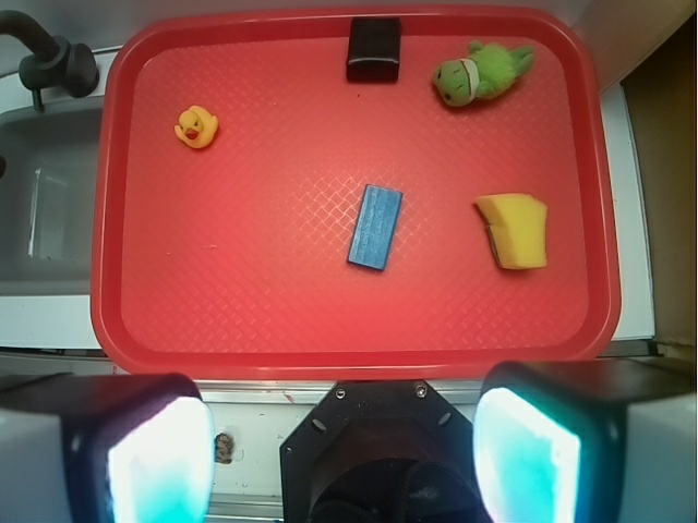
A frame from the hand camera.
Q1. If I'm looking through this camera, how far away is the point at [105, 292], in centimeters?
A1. 29.1

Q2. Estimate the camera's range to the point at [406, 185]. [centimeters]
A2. 29.2

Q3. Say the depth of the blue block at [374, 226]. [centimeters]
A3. 27.8

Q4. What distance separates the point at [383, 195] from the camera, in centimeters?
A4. 27.9

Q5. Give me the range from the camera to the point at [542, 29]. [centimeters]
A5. 28.8

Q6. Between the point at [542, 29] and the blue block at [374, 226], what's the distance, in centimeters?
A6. 22.8

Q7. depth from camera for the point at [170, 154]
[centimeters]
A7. 31.0

